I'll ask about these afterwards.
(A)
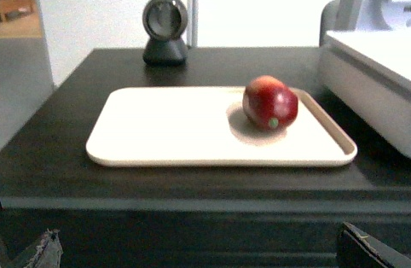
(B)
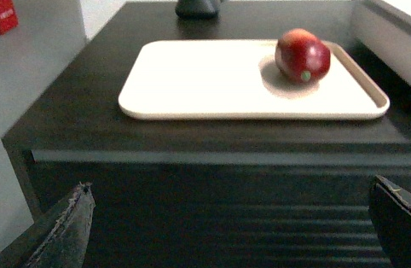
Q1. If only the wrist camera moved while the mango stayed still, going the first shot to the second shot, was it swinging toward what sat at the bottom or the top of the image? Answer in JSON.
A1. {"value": "the bottom"}

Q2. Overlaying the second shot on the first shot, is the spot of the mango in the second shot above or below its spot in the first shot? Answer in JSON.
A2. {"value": "above"}

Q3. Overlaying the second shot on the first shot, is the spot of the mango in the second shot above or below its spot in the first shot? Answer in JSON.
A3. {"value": "above"}

